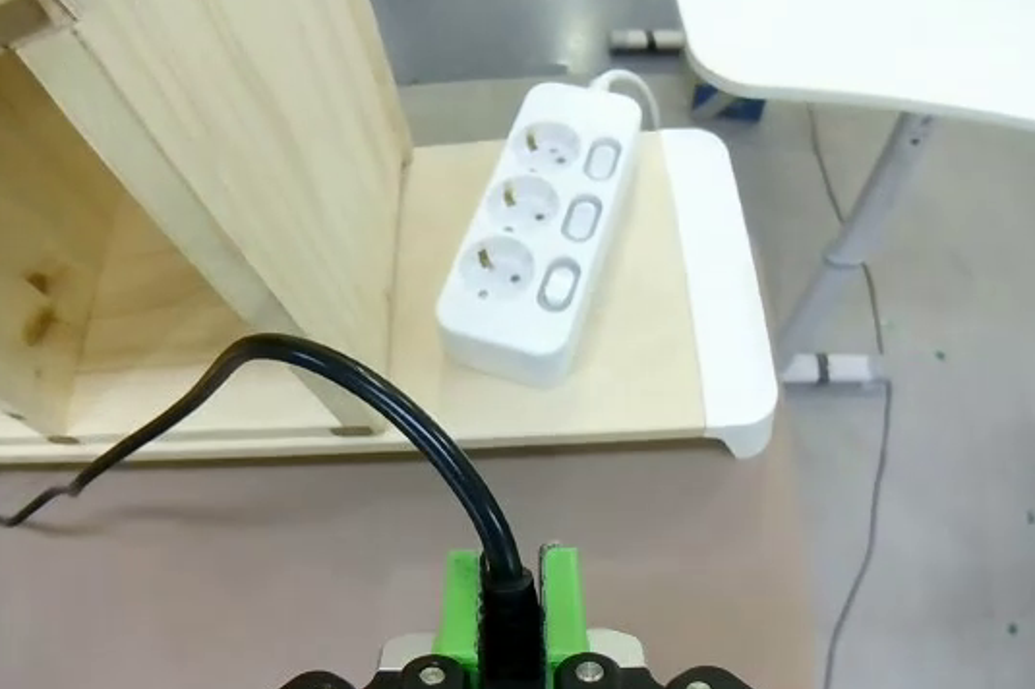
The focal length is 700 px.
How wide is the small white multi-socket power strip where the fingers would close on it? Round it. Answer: Roughly 3 inches.
